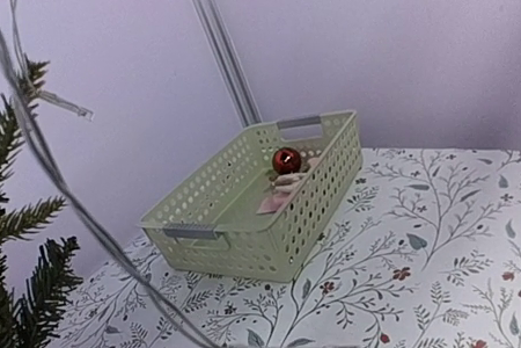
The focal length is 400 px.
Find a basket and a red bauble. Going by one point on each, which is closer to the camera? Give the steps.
Basket: at (207, 227), depth ≈ 40.6 cm
Red bauble: at (287, 160), depth ≈ 61.6 cm
Depths: 40.6 < 61.6
Answer: basket
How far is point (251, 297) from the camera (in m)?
0.415
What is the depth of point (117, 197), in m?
0.648
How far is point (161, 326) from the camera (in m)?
0.419
